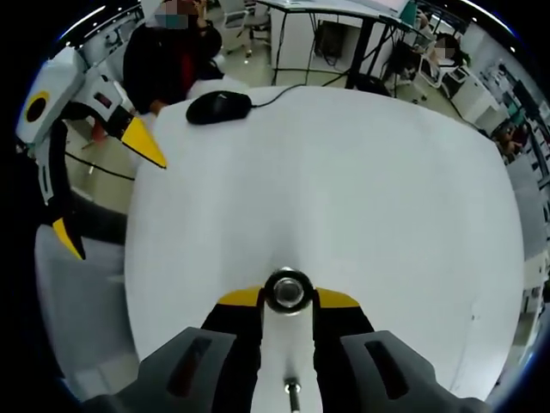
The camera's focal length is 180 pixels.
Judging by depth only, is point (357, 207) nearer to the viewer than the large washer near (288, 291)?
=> nope
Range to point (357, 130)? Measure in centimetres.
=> ~25.2 centimetres
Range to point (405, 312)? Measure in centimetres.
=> ~16.8 centimetres
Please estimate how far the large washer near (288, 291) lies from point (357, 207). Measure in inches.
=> ~5.5 inches
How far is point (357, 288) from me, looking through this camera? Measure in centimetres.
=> ~18.2 centimetres
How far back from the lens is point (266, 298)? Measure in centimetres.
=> ~12.1 centimetres
